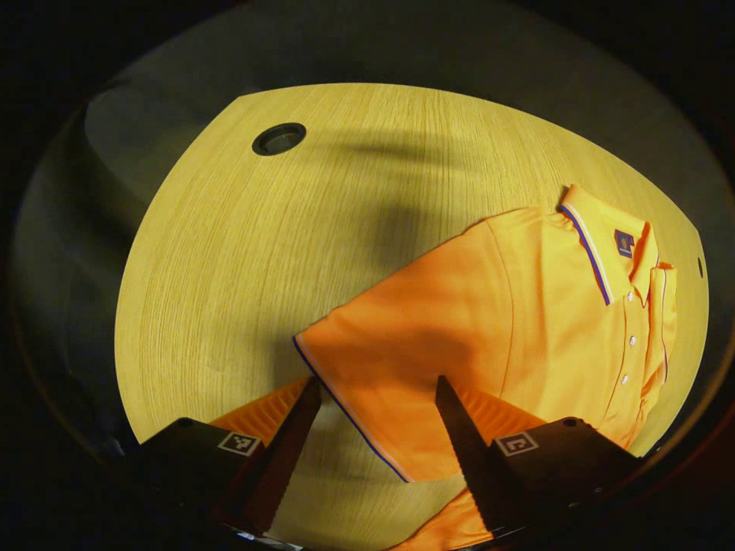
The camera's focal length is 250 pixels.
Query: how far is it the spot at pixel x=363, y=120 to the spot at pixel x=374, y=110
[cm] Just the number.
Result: 2.6
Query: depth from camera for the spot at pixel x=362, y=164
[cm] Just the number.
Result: 18.2
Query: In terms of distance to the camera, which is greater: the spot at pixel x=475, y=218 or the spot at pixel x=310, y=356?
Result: spot at pixel x=475, y=218
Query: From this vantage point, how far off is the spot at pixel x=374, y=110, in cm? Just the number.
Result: 20.6
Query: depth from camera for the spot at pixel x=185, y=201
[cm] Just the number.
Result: 18.5
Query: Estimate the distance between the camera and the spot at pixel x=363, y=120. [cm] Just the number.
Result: 20.1
